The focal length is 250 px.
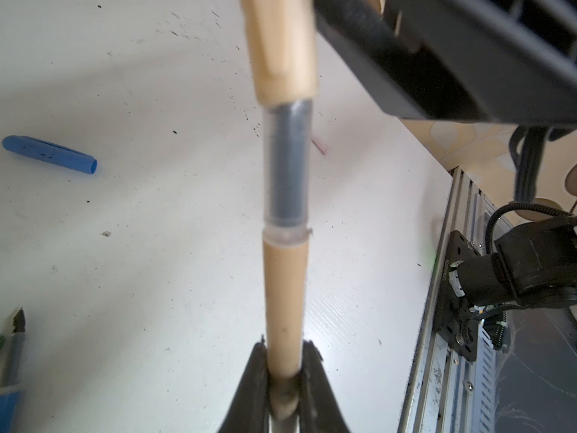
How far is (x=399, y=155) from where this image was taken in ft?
1.570

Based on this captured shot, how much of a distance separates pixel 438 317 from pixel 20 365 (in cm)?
41.5

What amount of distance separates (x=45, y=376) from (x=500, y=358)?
518 millimetres

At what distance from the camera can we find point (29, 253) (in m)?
0.175

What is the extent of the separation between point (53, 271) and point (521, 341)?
0.613m

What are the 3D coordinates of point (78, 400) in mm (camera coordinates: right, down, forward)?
(-135, 110, 158)

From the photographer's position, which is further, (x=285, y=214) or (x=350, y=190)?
(x=350, y=190)

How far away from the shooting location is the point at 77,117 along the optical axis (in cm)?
22.8

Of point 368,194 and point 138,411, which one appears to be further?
point 368,194

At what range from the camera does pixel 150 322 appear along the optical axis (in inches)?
7.56

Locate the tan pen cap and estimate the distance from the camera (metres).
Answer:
[282,44], 0.043 metres

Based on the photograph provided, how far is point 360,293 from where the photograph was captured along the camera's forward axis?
0.300 meters

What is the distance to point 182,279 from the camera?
0.704ft

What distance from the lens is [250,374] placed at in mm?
75

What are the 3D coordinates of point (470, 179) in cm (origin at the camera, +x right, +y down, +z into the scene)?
(42.5, -8.0, 58.7)

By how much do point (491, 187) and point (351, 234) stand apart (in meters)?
0.471

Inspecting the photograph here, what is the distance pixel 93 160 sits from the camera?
0.686ft

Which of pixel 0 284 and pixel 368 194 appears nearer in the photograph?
pixel 0 284
